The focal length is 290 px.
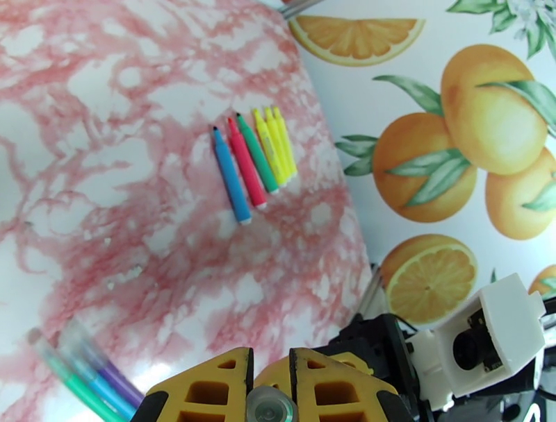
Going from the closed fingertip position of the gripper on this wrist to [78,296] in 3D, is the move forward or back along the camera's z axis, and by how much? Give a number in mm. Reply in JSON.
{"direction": "forward", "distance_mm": 94}

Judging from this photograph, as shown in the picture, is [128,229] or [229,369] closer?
[229,369]

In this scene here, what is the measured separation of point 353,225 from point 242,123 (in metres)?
0.384

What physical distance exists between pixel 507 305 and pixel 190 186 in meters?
0.290

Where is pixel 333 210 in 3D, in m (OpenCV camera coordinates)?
(0.122, -0.008, 0.579)

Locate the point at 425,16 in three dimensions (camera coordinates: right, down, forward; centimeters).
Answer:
(35.6, -46.0, 48.2)

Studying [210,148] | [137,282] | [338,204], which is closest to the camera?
[137,282]

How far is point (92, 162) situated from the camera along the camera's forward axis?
0.214 meters

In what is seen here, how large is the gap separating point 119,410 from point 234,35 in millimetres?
524

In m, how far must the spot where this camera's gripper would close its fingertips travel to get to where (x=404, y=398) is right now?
0.087

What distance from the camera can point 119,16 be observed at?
242mm

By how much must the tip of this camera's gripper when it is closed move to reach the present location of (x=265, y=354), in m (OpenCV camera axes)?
(-0.011, 0.126, 0.249)

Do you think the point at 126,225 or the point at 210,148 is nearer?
the point at 126,225

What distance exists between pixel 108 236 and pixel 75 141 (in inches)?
3.43

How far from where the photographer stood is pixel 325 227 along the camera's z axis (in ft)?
1.754

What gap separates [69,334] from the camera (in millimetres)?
168

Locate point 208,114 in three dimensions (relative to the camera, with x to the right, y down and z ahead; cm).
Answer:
(-7.8, -12.3, 34.3)

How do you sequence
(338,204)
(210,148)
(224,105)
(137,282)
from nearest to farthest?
(137,282), (210,148), (224,105), (338,204)

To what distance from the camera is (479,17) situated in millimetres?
405

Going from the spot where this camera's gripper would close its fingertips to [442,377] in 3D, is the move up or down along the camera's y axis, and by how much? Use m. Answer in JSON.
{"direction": "down", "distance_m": 0.056}

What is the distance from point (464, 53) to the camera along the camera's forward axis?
467 mm

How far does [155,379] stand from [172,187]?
0.187 m

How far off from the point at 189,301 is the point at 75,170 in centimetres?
16.3

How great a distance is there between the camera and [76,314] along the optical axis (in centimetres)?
17.9

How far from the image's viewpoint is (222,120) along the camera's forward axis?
0.361m

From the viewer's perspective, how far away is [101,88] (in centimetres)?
22.5

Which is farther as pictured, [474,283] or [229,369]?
[474,283]
